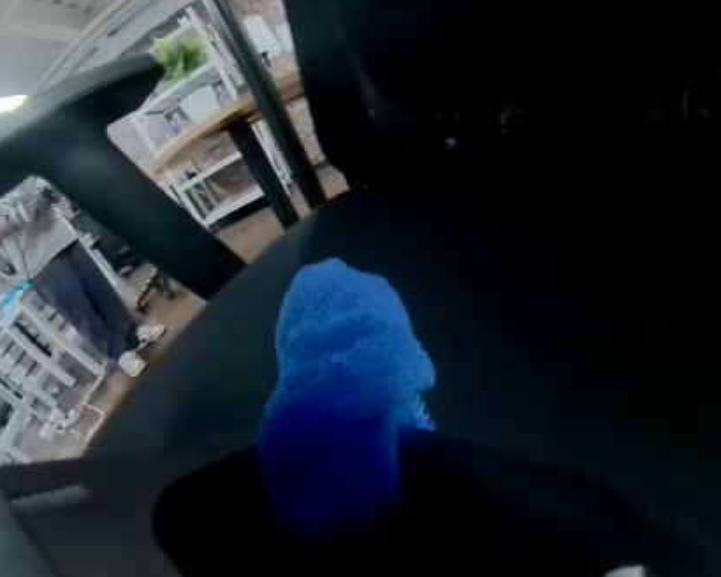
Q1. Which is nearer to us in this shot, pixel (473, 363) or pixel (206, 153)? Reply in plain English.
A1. Closer: pixel (473, 363)

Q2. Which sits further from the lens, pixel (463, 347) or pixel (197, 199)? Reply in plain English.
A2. Pixel (197, 199) is more distant.

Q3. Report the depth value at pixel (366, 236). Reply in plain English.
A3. I'd say 21.8 cm.

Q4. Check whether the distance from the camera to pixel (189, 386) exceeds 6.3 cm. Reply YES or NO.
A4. YES

